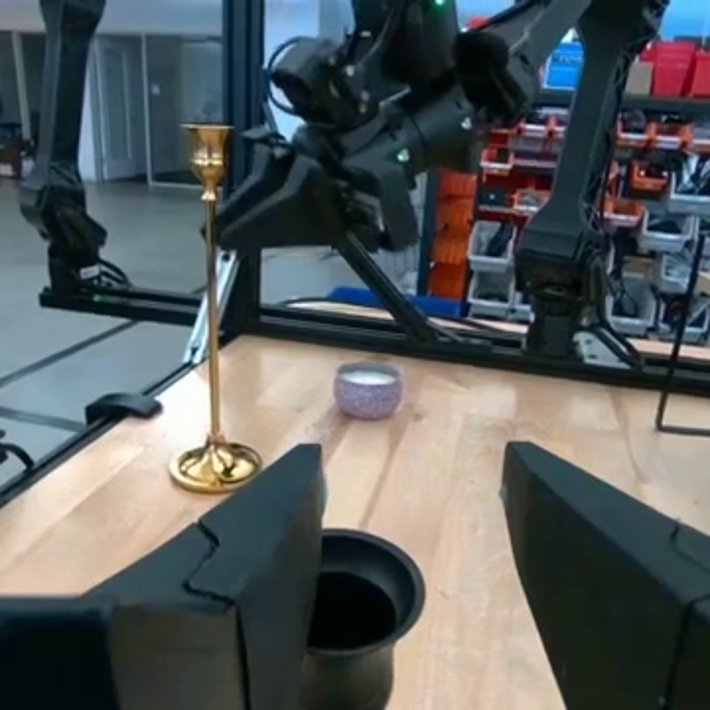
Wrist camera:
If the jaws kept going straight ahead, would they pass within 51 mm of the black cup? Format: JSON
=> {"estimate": true}
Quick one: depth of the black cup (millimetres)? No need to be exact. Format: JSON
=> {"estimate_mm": 121}
